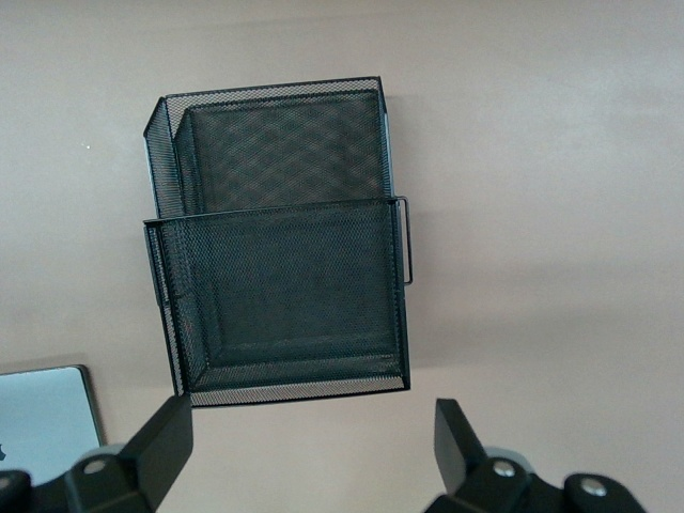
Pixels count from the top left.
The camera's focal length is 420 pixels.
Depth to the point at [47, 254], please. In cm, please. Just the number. 55.7
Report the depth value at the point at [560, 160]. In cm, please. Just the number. 53.5
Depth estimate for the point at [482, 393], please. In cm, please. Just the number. 58.8
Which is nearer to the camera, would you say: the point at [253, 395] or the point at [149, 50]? point at [253, 395]
